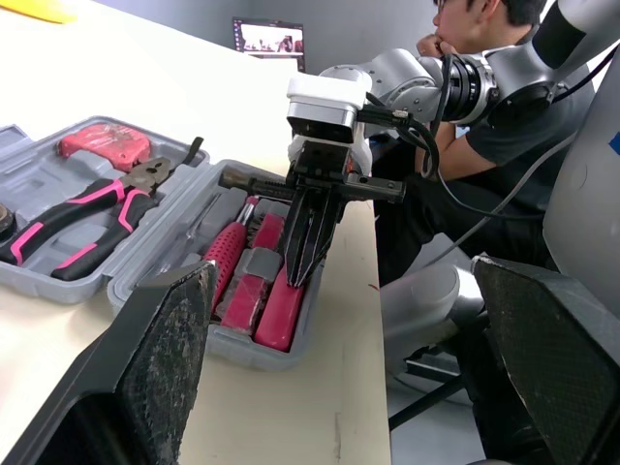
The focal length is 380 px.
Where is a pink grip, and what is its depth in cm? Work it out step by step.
Position in the image: (278, 320)
Edge pixels: (266, 303), (298, 314)
Size in the image = sqrt((298 - 266)**2 + (314 - 303)**2) = 34 px
Physical size ~ 2.1 cm
Depth = focal length * physical size / size in the image = 380 * 2.1 / 34 = 23.5 cm
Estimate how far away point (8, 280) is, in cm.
20.7
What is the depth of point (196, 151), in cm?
35.0
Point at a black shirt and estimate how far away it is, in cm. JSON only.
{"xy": [515, 147], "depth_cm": 83.8}
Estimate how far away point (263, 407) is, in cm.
20.9
